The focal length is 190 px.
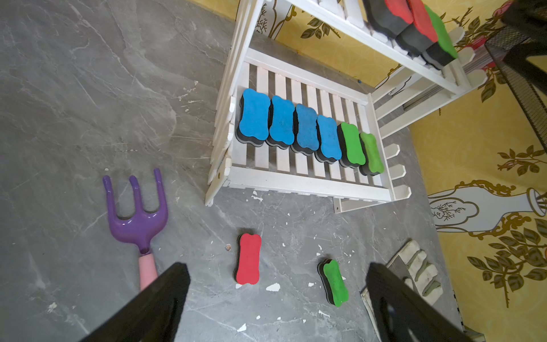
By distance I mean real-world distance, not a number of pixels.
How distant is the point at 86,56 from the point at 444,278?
0.949 meters

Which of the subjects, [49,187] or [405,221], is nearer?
[49,187]

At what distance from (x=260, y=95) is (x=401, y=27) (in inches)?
6.58

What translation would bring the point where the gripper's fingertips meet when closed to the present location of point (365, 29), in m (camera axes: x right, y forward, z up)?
(0.087, 0.087, 0.173)

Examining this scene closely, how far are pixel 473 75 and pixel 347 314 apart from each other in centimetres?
42.3

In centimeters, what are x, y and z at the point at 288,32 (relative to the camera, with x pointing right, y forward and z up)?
(4.2, 57.0, 37.4)

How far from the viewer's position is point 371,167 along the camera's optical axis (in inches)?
12.32

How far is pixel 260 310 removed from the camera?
31.2cm

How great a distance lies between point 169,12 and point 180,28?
4.3cm

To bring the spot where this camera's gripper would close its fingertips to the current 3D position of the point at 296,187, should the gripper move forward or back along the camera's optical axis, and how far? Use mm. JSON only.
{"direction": "forward", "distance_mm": 155}

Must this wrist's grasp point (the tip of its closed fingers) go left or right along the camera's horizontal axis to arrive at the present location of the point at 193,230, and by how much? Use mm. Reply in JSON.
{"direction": "left", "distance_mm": 131}

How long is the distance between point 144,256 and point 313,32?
650mm

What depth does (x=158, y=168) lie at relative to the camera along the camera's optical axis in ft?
1.048

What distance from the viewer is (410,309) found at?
0.065 metres

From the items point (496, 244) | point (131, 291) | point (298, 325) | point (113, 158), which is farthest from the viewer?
point (496, 244)

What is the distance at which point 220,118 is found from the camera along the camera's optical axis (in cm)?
32.2

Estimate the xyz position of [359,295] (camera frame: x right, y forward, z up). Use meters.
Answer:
(0.179, 0.400, -0.254)

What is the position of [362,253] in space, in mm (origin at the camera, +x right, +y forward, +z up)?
(203, 439, -189)

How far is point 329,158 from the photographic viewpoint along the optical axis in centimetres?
28.5

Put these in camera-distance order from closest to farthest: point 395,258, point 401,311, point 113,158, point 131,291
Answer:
1. point 401,311
2. point 131,291
3. point 113,158
4. point 395,258

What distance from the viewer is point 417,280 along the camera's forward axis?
1.548 ft

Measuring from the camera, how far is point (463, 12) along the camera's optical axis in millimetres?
517

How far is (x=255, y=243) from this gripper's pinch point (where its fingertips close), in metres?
0.242

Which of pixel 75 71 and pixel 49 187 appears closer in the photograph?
pixel 49 187

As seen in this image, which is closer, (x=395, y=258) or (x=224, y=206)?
(x=224, y=206)

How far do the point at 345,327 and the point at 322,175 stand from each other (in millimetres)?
293

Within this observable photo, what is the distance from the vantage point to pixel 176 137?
1.142ft
